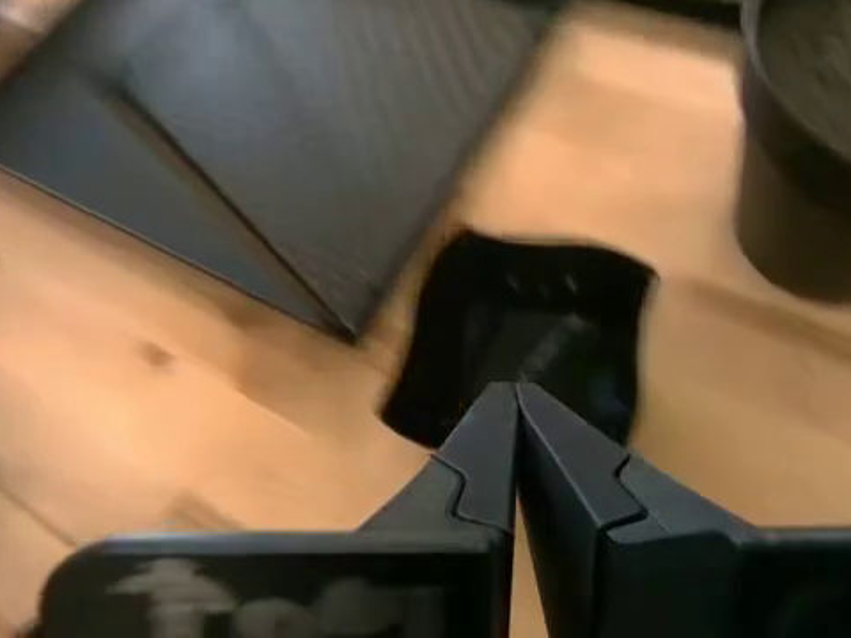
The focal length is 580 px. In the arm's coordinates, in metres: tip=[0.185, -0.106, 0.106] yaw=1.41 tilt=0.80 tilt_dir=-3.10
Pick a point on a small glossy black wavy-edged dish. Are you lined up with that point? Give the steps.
Small glossy black wavy-edged dish: pixel (530, 307)
Going straight down, the gripper lands at: (564, 494)
Offset right in the image ≈ -0.010 m
Offset up in the image ≈ 0.077 m
Image right, in the arm's axes = (cos(yaw), sin(yaw)) = (cos(1.41), sin(1.41)) = (0.160, 0.987)
Image up, in the arm's axes = (-sin(yaw), cos(yaw)) = (-0.987, 0.160)
Move = offset right × image right + offset up × image up = -0.010 × (0.160, 0.987) + 0.077 × (-0.987, 0.160) = (-0.078, 0.002) m
New position = tip + move = (0.185, -0.106) + (-0.078, 0.002) = (0.107, -0.104) m
Length of the move = √((-0.078)² + 0.002²) = 0.078 m
Lined up (within 0.02 m)? 0.078 ≥ 0.02, so no
